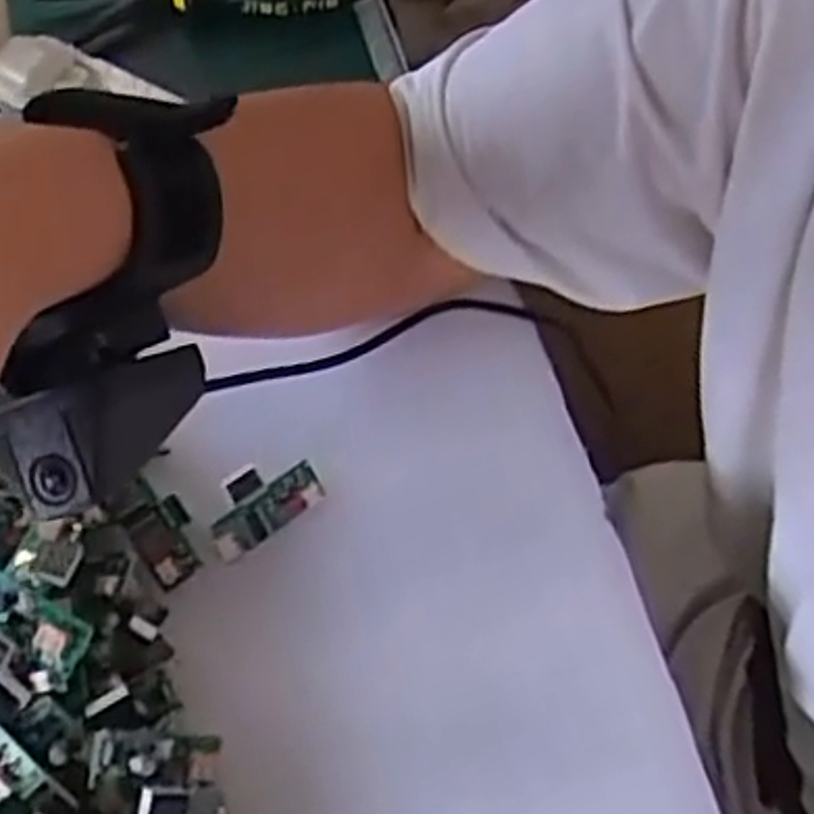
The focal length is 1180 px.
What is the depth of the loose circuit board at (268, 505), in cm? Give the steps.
Edges: (212, 540), (313, 468)
Real span: about 3.9 cm
Span in the image = sqrt((313 - 212)^2 + (540 - 468)^2) = 124 px
Depth = focal length * real span / span in the image = 1180 * 3.9 / 124 = 37.1 cm
